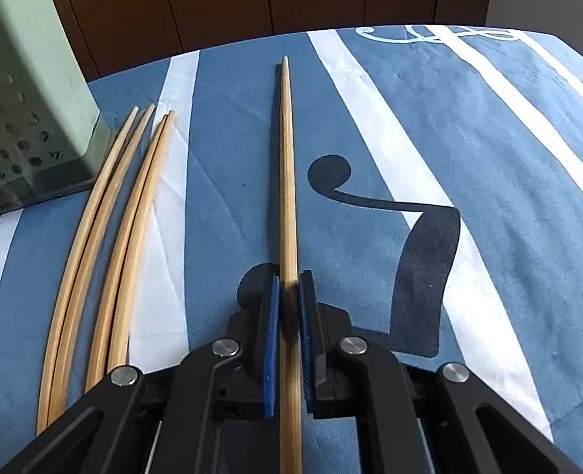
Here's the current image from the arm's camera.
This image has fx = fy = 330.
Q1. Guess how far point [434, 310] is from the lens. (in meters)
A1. It's roughly 0.121 m from the lens.

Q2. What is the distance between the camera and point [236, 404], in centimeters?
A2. Roughly 7.0 cm from the viewpoint.

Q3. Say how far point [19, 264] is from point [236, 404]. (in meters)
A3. About 0.167 m, straight-line.

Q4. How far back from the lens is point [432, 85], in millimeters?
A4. 206 mm from the camera.

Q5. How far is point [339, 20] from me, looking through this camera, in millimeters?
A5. That's 1148 mm.

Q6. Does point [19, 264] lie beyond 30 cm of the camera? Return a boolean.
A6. false

